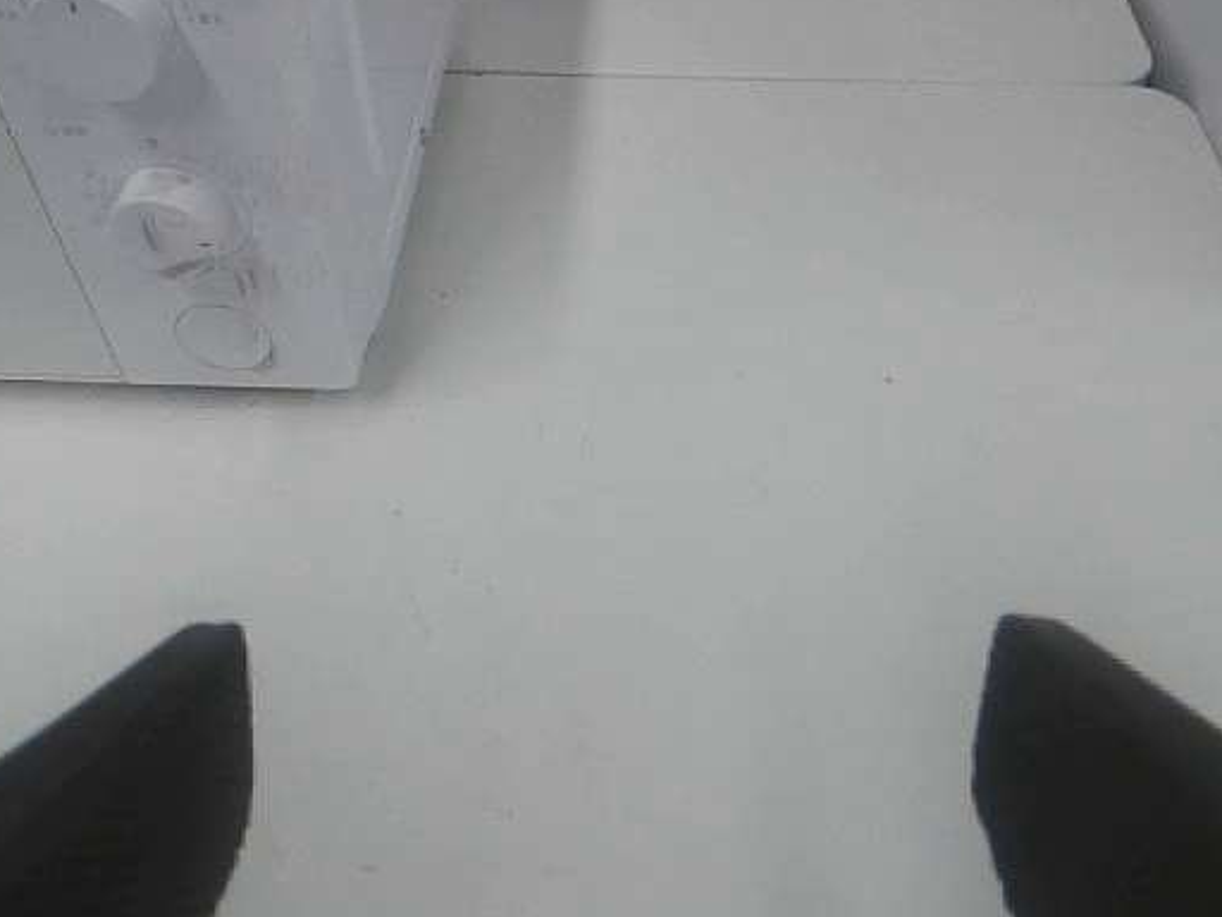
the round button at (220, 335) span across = 4cm
